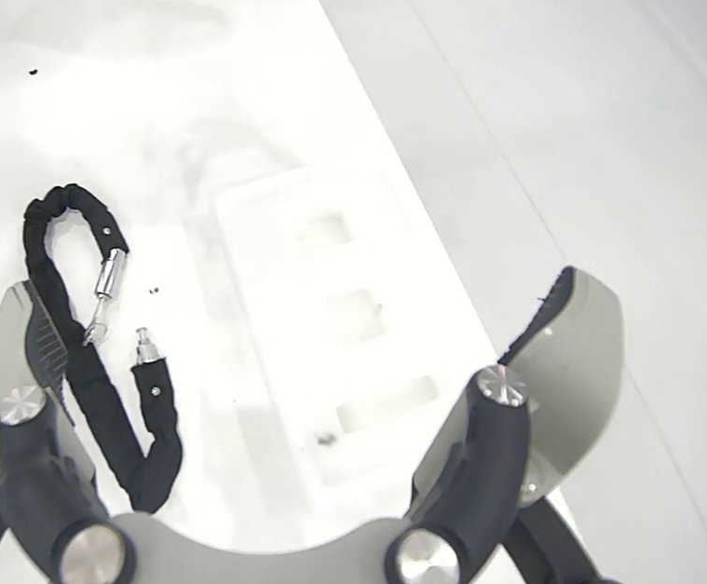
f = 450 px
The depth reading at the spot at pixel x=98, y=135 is 44.9 centimeters.
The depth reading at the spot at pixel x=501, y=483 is 7.4 centimeters.
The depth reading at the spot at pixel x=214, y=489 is 38.4 centimeters.
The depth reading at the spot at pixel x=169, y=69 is 49.5 centimeters.
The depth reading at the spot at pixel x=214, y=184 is 46.4 centimeters.
